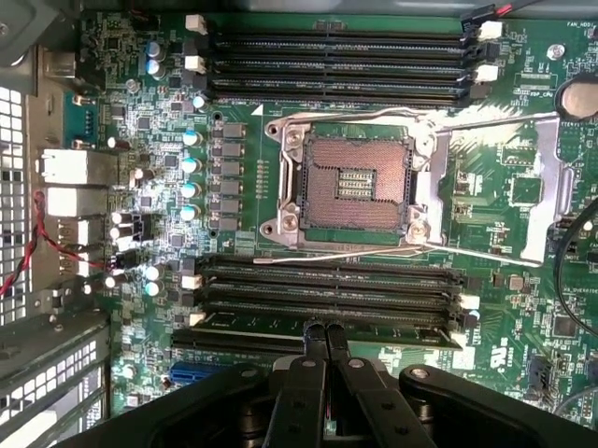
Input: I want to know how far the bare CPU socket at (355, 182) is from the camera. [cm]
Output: 20.2 cm
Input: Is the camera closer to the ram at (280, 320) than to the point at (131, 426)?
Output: No
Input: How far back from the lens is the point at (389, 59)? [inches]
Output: 7.6 in
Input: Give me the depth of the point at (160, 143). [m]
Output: 0.210 m
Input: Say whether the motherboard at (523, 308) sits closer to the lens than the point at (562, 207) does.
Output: No
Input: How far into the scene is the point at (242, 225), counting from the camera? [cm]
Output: 21.0 cm
